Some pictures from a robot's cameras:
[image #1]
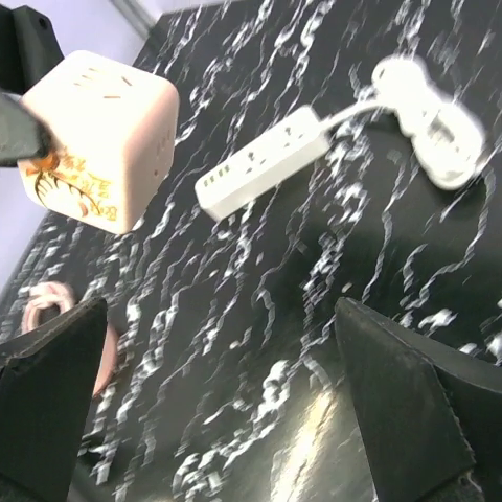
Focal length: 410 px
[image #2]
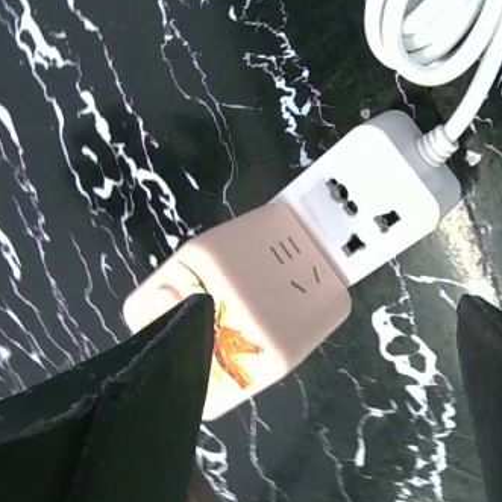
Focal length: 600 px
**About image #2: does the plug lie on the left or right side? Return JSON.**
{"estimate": "right"}

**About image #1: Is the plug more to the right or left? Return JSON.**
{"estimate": "left"}

